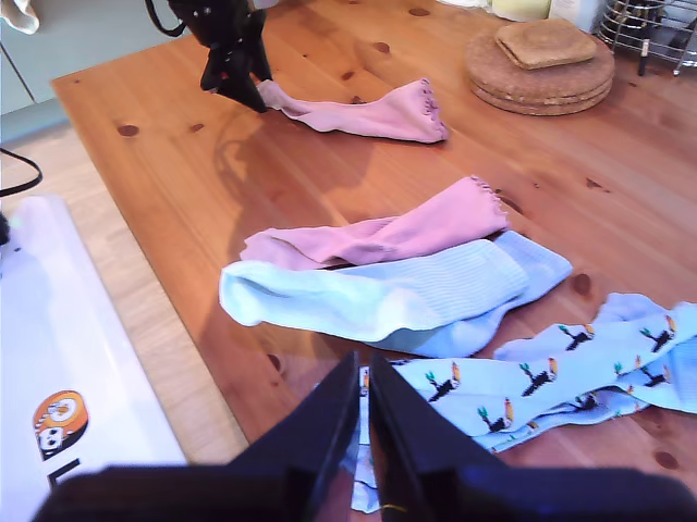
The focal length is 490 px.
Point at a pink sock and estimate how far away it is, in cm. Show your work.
Location: (407, 113)
Endpoints: (284, 112), (438, 110)
Apparent size = sqrt((438 - 284)^2 + (112 - 110)^2) = 154 px
Physical size ≈ 18.8 cm
Distance = focal length * physical size / apparent size = 490 * 18.8 / 154 = 59.8 cm
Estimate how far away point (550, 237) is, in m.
0.46
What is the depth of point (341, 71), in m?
0.68
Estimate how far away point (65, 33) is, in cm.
154.5
